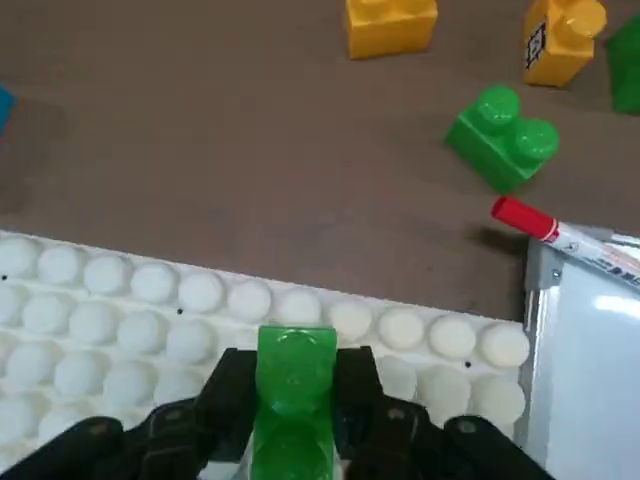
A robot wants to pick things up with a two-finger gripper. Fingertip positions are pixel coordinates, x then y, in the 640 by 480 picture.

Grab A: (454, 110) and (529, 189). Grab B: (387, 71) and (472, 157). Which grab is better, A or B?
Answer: A

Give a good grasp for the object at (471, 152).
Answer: [[456, 104], [540, 183]]

